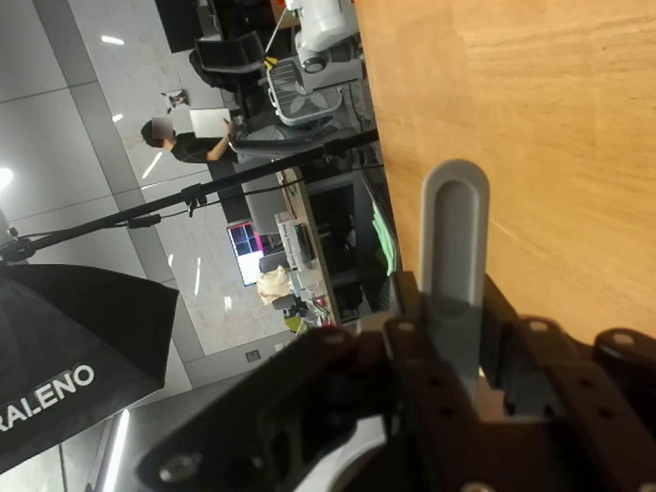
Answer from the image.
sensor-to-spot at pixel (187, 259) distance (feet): 18.5
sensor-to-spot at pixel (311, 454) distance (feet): 0.4
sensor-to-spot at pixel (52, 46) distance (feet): 15.2
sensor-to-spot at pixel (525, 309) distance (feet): 1.4
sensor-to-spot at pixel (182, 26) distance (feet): 16.5
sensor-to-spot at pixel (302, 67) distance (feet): 6.8
